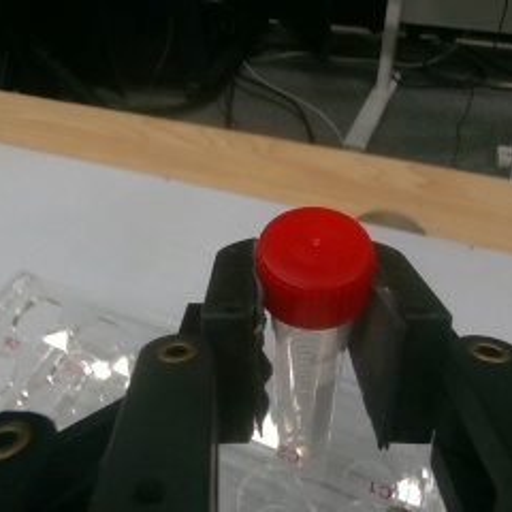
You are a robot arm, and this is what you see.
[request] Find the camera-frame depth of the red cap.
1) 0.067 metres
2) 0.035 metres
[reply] 1
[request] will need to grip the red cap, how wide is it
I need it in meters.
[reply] 0.017 metres
